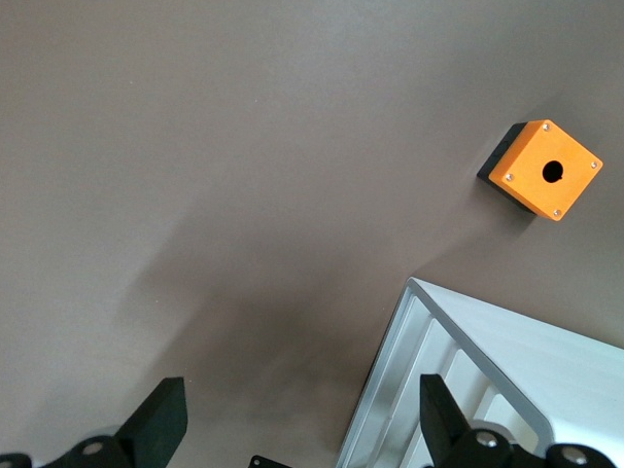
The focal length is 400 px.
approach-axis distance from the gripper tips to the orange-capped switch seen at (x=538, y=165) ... 23.7 centimetres
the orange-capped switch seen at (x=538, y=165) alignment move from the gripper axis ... 21.9 centimetres right, 10.5 centimetres up
